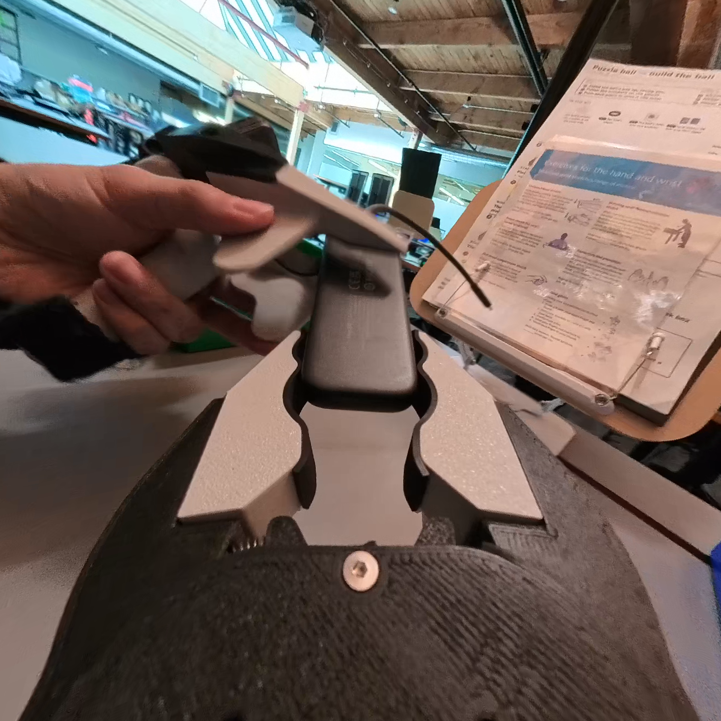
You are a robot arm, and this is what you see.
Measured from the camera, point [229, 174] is 14 cm away.
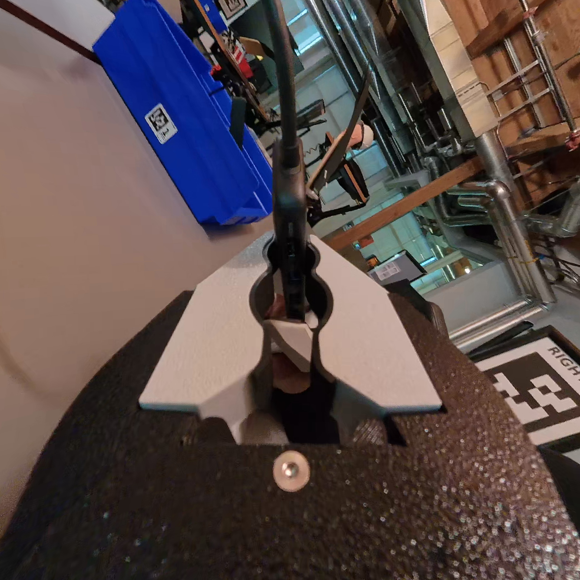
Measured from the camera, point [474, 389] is 7 cm away.
